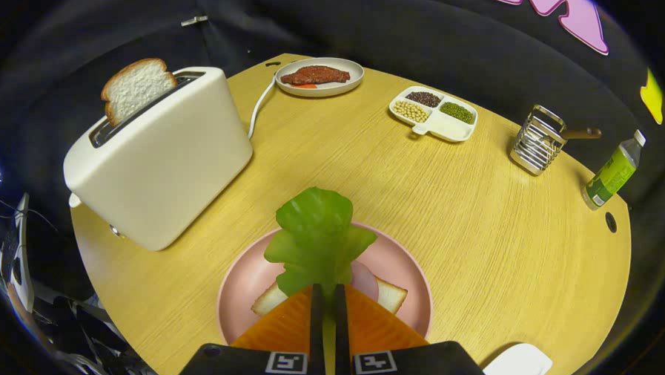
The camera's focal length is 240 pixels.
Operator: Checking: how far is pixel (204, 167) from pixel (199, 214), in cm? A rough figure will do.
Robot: ~8cm
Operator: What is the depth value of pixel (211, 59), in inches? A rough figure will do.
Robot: ~29in
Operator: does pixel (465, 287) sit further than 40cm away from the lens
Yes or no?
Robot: no
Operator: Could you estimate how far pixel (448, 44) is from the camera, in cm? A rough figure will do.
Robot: ~42cm
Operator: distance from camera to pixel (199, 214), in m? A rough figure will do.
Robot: ~0.28m
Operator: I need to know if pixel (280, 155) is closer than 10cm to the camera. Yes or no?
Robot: no
